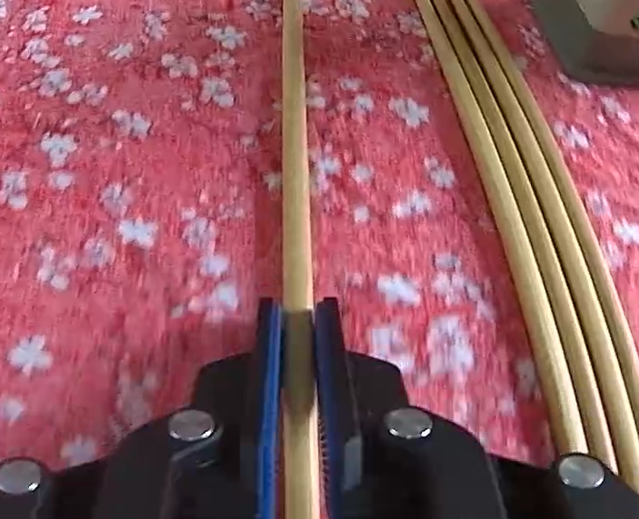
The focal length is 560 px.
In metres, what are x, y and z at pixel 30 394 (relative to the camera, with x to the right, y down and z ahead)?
(-0.068, 0.034, 0.118)

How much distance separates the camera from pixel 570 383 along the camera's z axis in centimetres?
12.7

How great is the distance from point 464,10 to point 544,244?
103 mm

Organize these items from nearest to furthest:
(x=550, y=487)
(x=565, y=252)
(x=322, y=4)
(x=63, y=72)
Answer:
(x=550, y=487) → (x=565, y=252) → (x=63, y=72) → (x=322, y=4)

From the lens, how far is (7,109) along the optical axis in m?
0.158

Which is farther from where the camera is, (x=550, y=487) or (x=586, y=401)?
(x=586, y=401)

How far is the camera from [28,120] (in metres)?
0.156

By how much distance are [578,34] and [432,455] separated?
0.562 ft

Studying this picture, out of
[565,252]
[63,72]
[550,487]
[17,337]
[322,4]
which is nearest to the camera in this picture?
[550,487]

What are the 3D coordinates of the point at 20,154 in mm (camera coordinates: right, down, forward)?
(-91, -30, 150)

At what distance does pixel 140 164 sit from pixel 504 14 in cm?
15.3

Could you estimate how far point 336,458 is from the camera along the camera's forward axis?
0.259 feet

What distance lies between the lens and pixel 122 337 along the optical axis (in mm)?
128

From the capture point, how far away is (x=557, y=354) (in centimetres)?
13.0

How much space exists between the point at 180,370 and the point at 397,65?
0.400ft

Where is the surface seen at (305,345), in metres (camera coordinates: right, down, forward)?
(-0.003, 0.020, 0.126)

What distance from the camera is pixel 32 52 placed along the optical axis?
172mm

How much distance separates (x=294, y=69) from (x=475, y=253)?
0.262 ft

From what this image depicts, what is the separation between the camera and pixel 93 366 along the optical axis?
4.87 inches

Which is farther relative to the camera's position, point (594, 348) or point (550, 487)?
point (594, 348)

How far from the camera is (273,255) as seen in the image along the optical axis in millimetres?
142

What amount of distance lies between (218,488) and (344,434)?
0.80 inches

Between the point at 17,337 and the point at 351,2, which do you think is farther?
the point at 351,2
